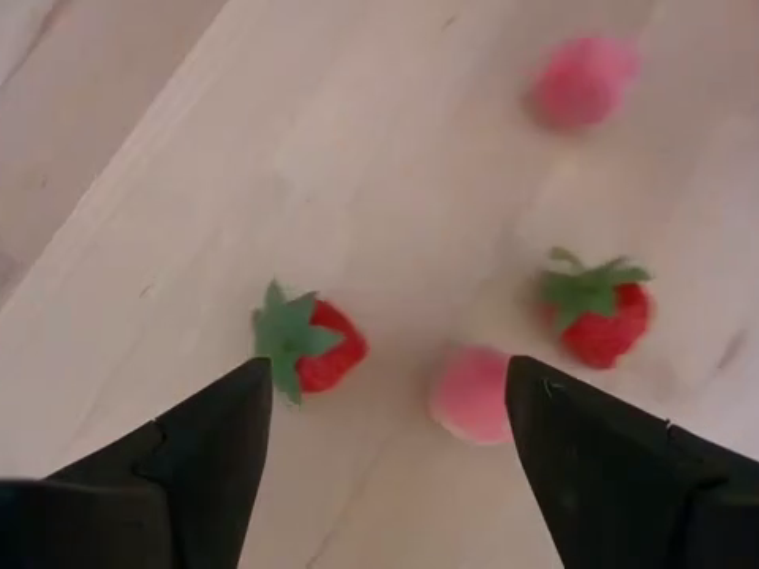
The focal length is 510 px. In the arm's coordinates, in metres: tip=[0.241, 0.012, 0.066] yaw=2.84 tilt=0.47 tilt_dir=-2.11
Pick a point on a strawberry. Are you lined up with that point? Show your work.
Strawberry: at (312, 342)
Where the gripper would land: (339, 367)
Offset right in the image ~ -0.009 m
Offset up in the image ~ 0.008 m
Image right, in the arm's axes = (cos(yaw), sin(yaw)) = (cos(2.84), sin(2.84)) = (-0.955, 0.297)
Image up, in the arm's axes = (-sin(yaw), cos(yaw)) = (-0.297, -0.955)
Move = offset right * image right + offset up * image up = -0.009 * (-0.955, 0.297) + 0.008 * (-0.297, -0.955) = (0.006, -0.010) m
New position = tip + move = (0.241, 0.012) + (0.006, -0.010) = (0.247, 0.002) m
Distance to move = sqrt(0.006**2 + (-0.010)**2) = 0.012 m
Lined up (within 0.02 m)? 0.012 < 0.02, so yes
